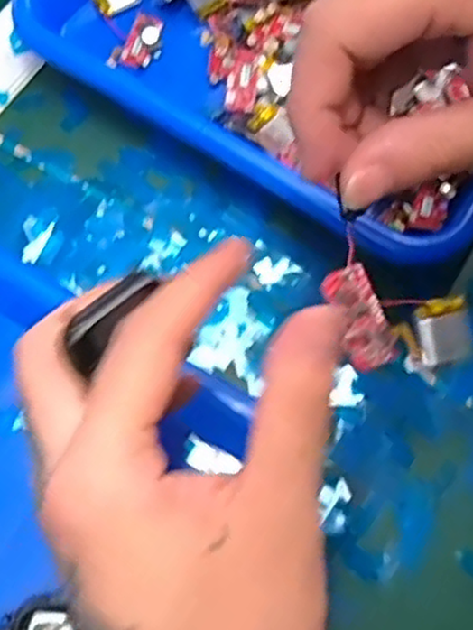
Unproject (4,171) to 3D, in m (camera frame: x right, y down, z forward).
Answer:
(-0.112, -0.070, 0.344)

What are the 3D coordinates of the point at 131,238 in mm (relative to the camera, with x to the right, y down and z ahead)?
(-49, -37, 335)

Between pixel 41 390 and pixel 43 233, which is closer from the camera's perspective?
pixel 41 390

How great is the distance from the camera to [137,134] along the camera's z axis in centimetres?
34.9

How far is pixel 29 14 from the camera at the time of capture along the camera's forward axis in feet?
1.097

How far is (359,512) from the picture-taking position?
0.301 m

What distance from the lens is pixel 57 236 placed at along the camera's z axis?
33.2 cm

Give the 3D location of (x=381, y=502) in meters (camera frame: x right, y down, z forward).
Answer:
(0.058, 0.074, 0.303)

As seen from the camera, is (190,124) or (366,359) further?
(190,124)

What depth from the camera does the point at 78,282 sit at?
326 millimetres

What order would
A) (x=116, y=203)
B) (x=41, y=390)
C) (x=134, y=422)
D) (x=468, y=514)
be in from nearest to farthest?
(x=134, y=422) < (x=41, y=390) < (x=468, y=514) < (x=116, y=203)

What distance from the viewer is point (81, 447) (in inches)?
7.24

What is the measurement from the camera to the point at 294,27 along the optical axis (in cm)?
33.7

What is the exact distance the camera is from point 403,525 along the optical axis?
0.984ft

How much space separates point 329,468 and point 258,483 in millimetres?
122

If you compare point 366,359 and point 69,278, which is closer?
point 366,359

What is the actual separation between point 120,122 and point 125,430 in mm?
210

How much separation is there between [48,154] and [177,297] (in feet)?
0.587

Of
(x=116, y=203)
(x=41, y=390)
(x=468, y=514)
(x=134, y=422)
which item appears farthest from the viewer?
(x=116, y=203)

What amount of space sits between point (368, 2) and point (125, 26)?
0.217m

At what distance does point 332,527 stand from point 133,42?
0.247 m

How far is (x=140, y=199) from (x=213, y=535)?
7.74 inches

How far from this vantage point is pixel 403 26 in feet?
0.587
